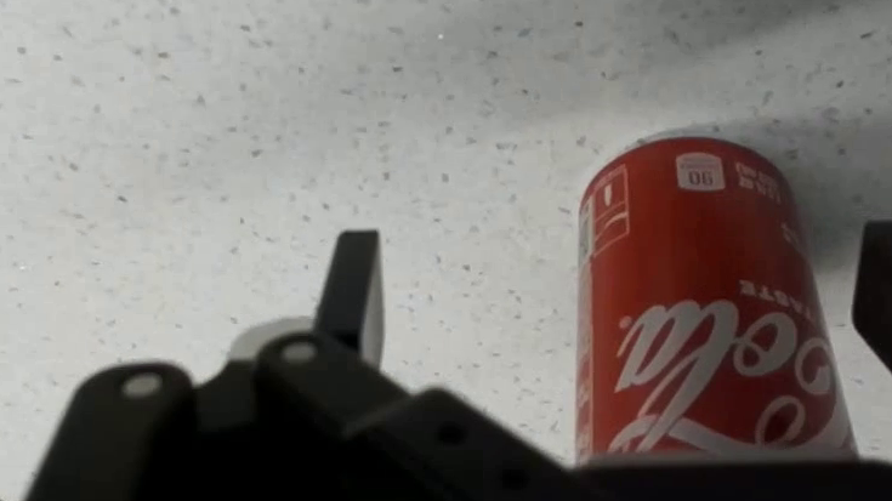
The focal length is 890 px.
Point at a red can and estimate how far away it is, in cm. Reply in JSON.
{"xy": [705, 352], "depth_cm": 17.5}
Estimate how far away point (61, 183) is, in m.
0.270
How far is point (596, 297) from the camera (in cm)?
20.5
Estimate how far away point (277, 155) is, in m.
0.252
